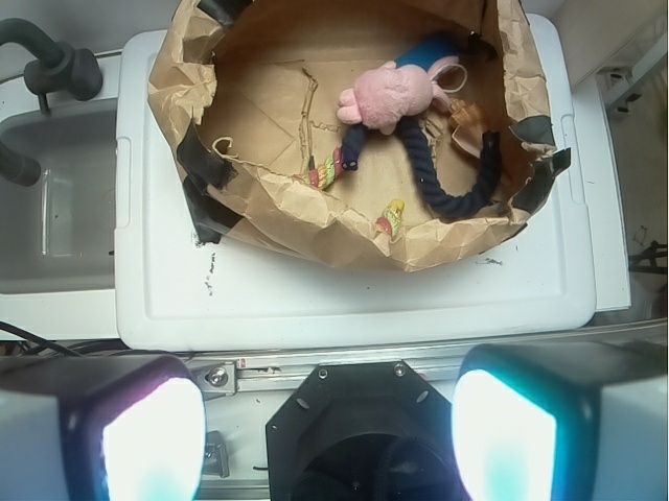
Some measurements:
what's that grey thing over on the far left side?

it's a grey sink with a dark faucet over it.

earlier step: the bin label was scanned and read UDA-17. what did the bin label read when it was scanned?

the bin label read UDA-17.

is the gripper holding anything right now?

no, the gripper doesn't seem to be holding or touching anything.

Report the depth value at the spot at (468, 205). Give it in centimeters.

About 27.2 cm.

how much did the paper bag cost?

can't tell from the photo

